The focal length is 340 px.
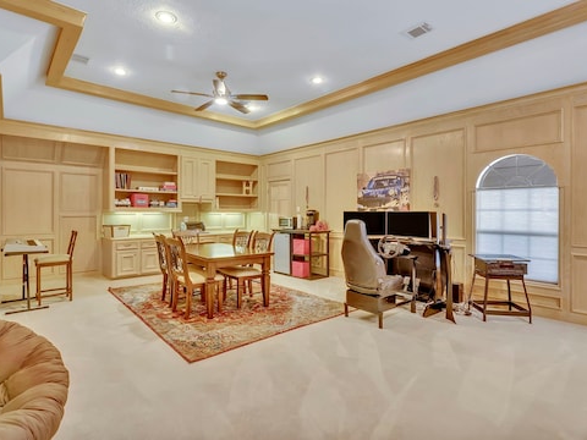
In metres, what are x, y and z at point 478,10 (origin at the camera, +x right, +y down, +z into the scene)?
(1.65, -1.87, 3.09)

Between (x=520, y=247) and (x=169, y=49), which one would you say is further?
(x=520, y=247)

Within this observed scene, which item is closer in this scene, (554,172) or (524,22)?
(524,22)

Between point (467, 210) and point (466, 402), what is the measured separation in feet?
10.1

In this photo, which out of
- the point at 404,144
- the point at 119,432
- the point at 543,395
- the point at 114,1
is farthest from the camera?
the point at 404,144

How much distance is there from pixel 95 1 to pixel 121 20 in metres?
0.30

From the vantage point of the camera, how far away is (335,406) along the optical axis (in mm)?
2214

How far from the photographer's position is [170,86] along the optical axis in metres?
4.85

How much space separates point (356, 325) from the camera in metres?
3.74

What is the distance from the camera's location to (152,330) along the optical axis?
3459mm

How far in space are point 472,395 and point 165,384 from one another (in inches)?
85.4

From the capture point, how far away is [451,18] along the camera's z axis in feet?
10.6

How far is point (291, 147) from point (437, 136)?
3034 mm

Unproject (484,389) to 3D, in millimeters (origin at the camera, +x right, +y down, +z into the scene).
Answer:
(1355, 1204, 2465)

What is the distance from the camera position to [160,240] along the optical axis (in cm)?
428

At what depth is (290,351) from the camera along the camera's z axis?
9.98ft

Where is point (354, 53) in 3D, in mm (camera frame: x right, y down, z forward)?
(689, -1923, 3931)

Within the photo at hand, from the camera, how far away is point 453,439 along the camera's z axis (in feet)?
6.36

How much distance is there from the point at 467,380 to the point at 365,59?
3.49m

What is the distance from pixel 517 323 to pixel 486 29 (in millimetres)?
3132

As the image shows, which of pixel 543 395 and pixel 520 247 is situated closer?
pixel 543 395

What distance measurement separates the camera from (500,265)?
3905 mm

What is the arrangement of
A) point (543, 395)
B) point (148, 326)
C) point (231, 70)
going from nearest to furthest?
1. point (543, 395)
2. point (148, 326)
3. point (231, 70)
